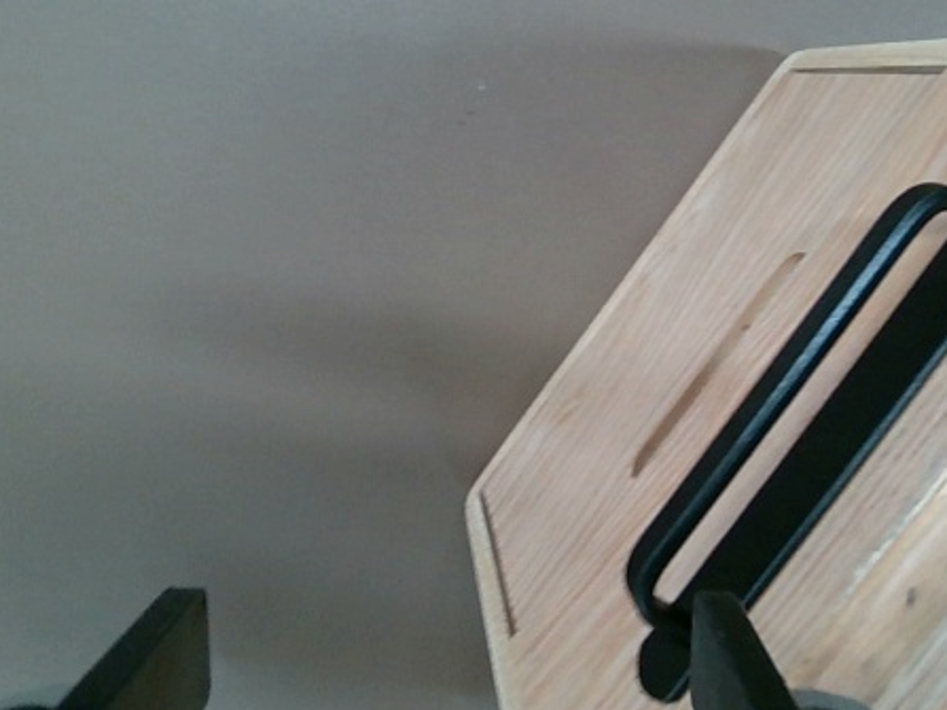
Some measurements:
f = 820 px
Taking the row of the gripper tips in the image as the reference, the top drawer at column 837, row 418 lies above it.
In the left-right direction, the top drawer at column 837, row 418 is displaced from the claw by 11.7 cm right.
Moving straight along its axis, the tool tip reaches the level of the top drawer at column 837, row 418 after 9.4 cm.
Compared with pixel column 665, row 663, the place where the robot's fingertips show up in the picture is higher.
